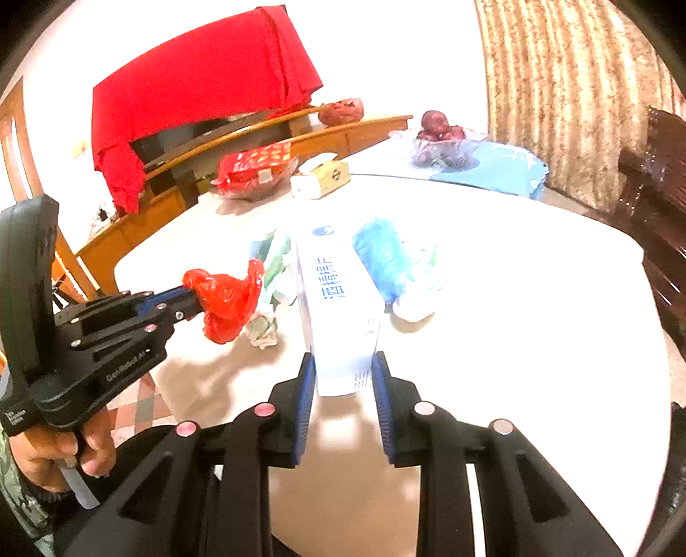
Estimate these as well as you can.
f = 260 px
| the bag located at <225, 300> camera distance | 163 millimeters |
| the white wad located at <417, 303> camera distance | 237 millimeters |
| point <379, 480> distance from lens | 152 millimeters |
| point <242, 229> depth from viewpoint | 528 millimeters |
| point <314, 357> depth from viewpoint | 117 millimeters |
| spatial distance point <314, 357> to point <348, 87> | 1864 millimeters |
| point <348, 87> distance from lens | 1362 millimeters |
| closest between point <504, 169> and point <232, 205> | point <504, 169> |
